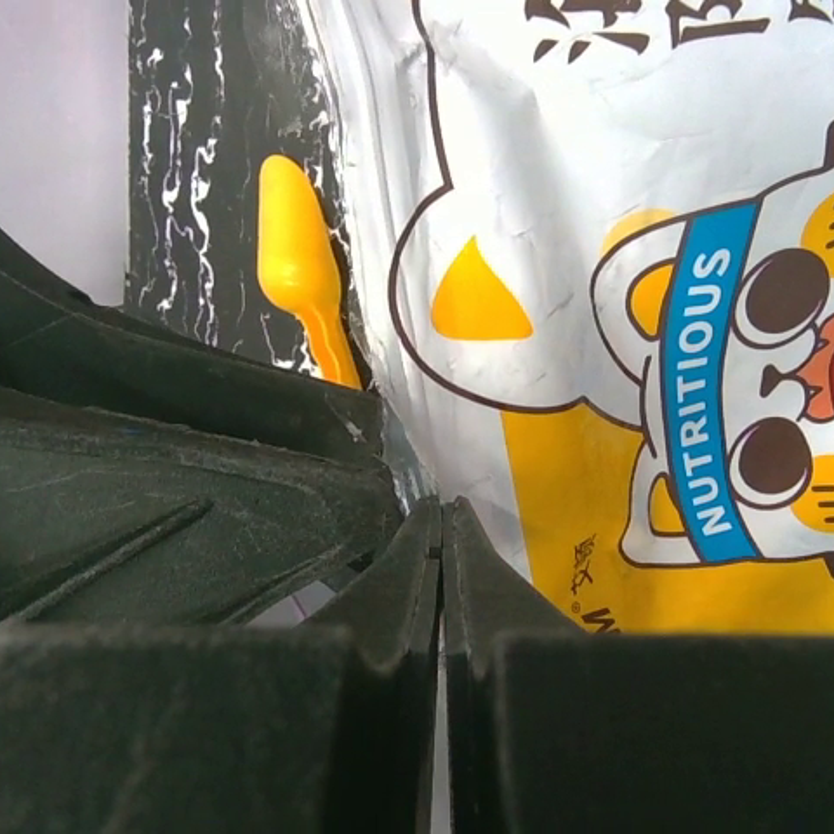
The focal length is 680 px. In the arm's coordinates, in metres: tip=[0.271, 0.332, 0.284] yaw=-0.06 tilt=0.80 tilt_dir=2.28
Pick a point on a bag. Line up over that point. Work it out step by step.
Bag: pixel (680, 252)
Spot straight below the gripper: (745, 329)
Gap right in the picture ≈ 0.029 m (as if seen from straight overhead; perspective puts the point's pixel left of the landing spot)
Gap up in the picture ≈ 0.053 m
Picture right, in the arm's axes = (cos(yaw), sin(yaw)) = (cos(-0.06), sin(-0.06)) = (0.998, -0.060)
Picture up, in the arm's axes = (-sin(yaw), cos(yaw)) = (0.060, 0.998)
Move = gap right × picture right + gap up × picture up = 0.029 × (0.998, -0.060) + 0.053 × (0.060, 0.998) = (0.032, 0.051) m
Target = tip + move = (0.271, 0.332) + (0.032, 0.051) = (0.303, 0.383) m
Distance to move = √(0.032² + 0.051²) = 0.060 m
Lined up to begin with (within 0.02 m)? 0.060 ≥ 0.02, so no
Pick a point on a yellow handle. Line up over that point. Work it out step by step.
Yellow handle: pixel (297, 270)
Spot straight below the gripper: (745, 329)
Gap right in the picture ≈ -0.299 m
Gap up in the picture ≈ 0.014 m
Picture right, in the arm's axes = (cos(yaw), sin(yaw)) = (cos(-0.06), sin(-0.06)) = (0.998, -0.060)
Picture up, in the arm's axes = (-sin(yaw), cos(yaw)) = (0.060, 0.998)
Move = gap right × picture right + gap up × picture up = -0.299 × (0.998, -0.060) + 0.014 × (0.060, 0.998) = (-0.298, 0.032) m
Target = tip + move = (0.271, 0.332) + (-0.298, 0.032) = (-0.027, 0.364) m
Distance to move = √((-0.298)² + 0.032²) = 0.300 m
Lined up to begin with (within 0.02 m)? 0.300 ≥ 0.02, so no
